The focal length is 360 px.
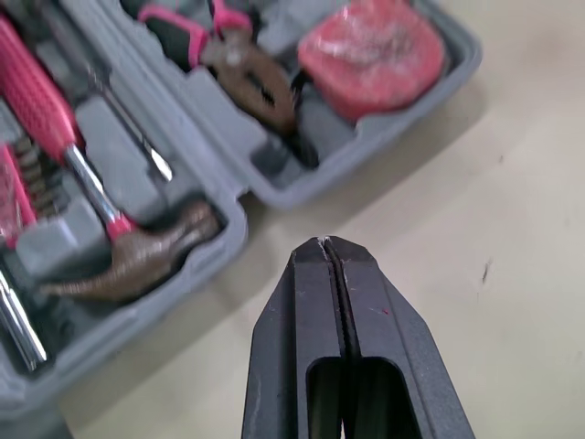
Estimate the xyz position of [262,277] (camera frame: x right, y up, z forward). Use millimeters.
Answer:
(-13, -24, 157)

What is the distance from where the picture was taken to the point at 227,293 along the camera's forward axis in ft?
0.515

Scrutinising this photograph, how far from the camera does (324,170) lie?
0.148 m

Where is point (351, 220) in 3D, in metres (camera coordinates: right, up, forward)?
(0.027, 0.000, 0.159)

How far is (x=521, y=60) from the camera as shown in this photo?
0.563ft

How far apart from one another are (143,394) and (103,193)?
0.291ft

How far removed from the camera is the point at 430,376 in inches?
2.25

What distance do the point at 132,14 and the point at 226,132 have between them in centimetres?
9.2

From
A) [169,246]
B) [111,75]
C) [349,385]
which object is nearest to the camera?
[349,385]

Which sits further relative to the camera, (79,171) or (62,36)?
(62,36)

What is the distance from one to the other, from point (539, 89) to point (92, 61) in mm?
221

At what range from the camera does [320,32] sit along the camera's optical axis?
16.4 cm

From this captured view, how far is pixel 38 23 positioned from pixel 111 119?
0.084 metres

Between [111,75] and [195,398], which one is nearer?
[195,398]

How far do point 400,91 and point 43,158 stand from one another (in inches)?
6.60

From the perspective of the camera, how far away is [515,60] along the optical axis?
0.564 ft

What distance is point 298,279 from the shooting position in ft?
0.234

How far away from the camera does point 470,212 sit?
0.511ft

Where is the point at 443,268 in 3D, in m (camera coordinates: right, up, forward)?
(0.065, -0.020, 0.151)

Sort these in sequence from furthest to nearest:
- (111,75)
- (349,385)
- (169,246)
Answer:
(111,75) > (169,246) > (349,385)

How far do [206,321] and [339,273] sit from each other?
0.328ft

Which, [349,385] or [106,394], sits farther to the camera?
[106,394]

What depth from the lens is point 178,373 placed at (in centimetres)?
15.1
